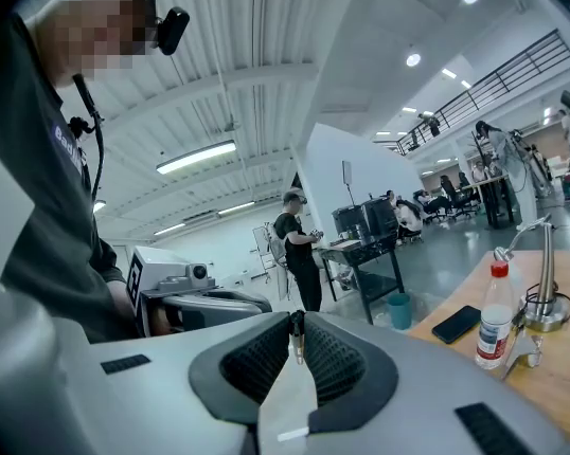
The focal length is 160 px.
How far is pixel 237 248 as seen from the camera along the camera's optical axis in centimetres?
454.6

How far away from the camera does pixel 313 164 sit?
294.7cm

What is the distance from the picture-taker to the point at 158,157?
204.9 cm

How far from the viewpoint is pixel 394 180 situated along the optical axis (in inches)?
132.65

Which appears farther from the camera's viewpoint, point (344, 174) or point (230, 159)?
point (230, 159)

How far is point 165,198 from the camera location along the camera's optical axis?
10.919ft

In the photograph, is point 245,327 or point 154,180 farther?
point 154,180

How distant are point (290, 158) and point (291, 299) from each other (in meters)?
2.837

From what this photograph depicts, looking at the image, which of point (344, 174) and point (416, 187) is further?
point (416, 187)

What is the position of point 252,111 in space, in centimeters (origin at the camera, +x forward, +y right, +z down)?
(193.3, -46.0, -158.0)

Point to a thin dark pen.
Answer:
(297, 345)

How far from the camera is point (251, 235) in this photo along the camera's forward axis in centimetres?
462.0

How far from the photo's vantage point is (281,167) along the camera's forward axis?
382.9 centimetres

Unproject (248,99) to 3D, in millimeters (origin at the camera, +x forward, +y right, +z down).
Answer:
(1709, -477, -1589)

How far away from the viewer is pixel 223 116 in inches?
73.00

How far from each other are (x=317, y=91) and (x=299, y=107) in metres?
0.491

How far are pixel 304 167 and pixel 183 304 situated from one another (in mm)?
3064

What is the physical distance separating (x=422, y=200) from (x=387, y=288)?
3.467 meters
